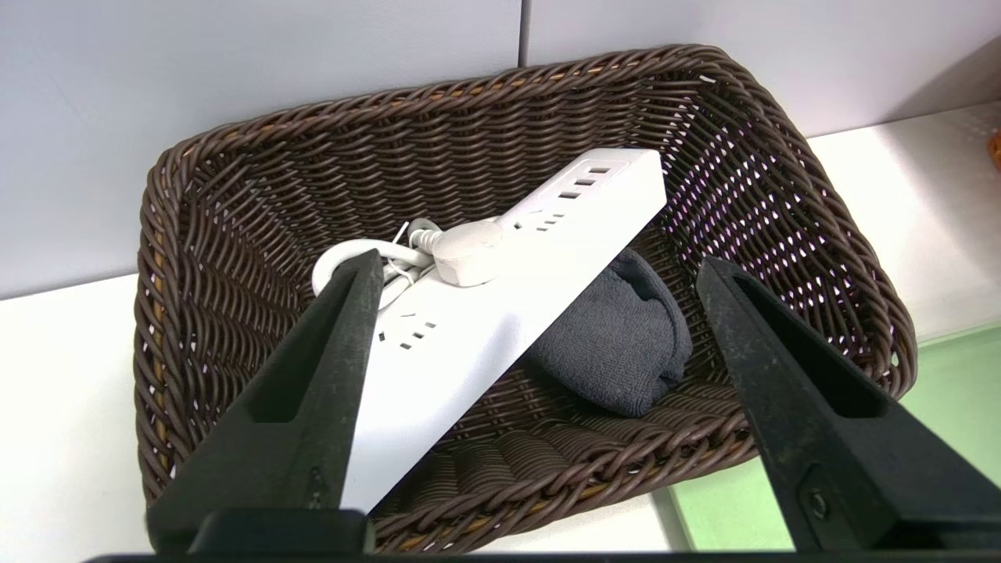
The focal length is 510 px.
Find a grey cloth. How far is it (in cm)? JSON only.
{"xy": [613, 349], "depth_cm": 23.9}
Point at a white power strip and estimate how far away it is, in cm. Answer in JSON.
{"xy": [453, 331], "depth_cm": 18.8}
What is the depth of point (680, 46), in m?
0.26
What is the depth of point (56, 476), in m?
0.27
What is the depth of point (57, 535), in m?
0.25
